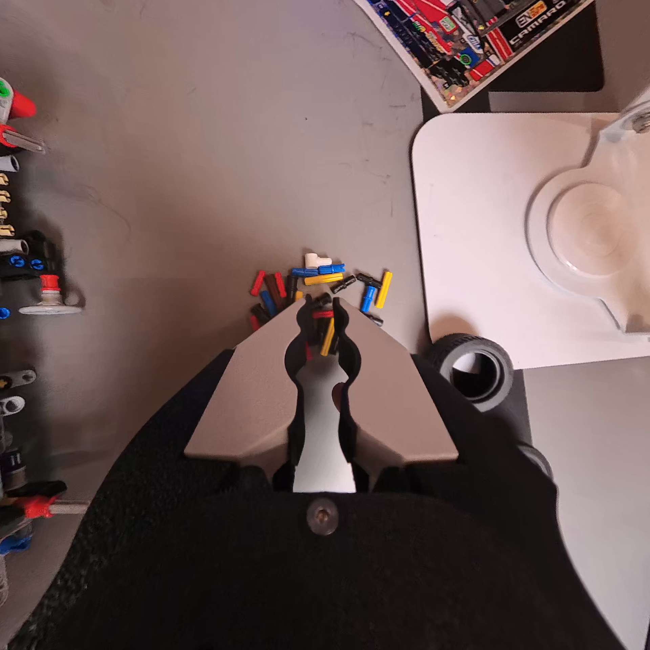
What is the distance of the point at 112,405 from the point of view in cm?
15.5

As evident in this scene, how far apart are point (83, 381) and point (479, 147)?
0.282 m

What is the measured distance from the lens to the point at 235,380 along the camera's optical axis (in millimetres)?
83

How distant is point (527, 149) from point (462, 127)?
0.047 m

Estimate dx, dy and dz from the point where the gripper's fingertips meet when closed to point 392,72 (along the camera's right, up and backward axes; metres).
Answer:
(0.045, 0.153, -0.028)

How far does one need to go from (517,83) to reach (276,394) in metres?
0.263

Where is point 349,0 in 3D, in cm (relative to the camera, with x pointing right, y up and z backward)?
(1.6, 21.4, -18.0)

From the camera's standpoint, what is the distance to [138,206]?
162 mm

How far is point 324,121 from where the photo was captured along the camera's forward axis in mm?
175

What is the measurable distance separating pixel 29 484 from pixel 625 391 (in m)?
0.358

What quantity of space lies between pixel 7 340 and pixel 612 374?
0.374 m

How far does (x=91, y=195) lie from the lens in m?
0.159

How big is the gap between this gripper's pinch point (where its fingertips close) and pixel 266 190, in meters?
0.080

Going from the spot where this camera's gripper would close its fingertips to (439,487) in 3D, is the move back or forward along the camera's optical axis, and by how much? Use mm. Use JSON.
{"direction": "back", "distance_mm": 95}

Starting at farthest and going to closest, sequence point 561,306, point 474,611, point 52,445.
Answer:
point 561,306 → point 52,445 → point 474,611

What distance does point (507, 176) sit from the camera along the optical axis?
0.593 ft

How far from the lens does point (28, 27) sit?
0.160m

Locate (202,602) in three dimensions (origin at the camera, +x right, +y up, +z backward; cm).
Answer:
(-1.8, -4.1, -4.0)

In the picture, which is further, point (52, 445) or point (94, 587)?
point (52, 445)

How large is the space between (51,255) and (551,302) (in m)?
0.302

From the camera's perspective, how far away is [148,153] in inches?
6.44

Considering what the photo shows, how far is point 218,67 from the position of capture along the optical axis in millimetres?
170

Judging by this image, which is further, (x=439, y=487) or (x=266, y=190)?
(x=266, y=190)

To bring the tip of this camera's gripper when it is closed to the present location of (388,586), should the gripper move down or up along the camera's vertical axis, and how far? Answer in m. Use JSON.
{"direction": "down", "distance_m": 0.054}

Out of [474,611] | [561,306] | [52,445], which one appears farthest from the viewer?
[561,306]

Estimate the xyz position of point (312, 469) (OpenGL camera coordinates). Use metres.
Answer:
(-0.008, -0.087, -0.164)
